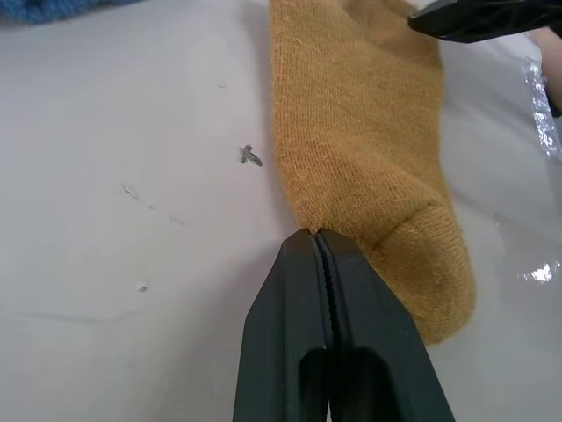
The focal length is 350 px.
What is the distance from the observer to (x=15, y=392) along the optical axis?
0.066 meters

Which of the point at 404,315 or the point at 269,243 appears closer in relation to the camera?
the point at 404,315

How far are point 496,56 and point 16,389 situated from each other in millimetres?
290

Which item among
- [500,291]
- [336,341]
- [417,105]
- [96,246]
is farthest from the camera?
[417,105]

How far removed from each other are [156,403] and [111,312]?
2.2cm

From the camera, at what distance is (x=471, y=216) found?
0.448 feet

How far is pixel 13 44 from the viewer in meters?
0.101

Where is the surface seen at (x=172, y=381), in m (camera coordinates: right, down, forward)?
(-0.024, 0.037, 0.076)

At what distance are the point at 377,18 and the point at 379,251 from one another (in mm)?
132

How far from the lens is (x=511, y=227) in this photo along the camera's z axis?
146mm

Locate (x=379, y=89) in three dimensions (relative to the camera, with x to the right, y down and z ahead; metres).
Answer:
(0.042, -0.053, 0.148)

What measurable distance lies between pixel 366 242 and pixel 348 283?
3.7 centimetres

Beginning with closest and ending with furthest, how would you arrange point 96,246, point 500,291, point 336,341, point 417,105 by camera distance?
point 336,341, point 96,246, point 500,291, point 417,105

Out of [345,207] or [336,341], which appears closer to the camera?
[336,341]

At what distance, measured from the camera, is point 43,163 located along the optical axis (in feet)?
0.289

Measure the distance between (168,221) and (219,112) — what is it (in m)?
0.042

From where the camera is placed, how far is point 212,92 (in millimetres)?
117

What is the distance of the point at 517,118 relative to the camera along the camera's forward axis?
19.9 cm

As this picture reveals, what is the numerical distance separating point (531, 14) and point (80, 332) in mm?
199

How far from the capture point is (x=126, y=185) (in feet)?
0.307

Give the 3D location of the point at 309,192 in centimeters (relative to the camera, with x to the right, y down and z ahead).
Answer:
(0.9, -0.6, 10.5)

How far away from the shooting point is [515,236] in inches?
5.69

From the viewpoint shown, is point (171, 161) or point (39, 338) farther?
point (171, 161)
